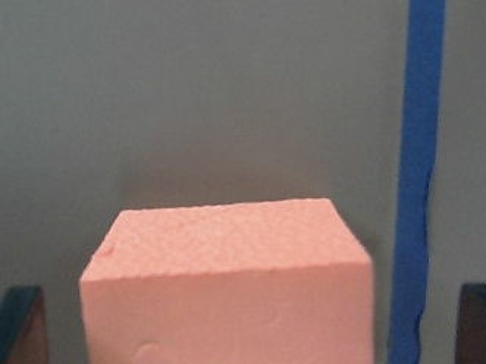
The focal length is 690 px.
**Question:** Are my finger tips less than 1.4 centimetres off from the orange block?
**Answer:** no

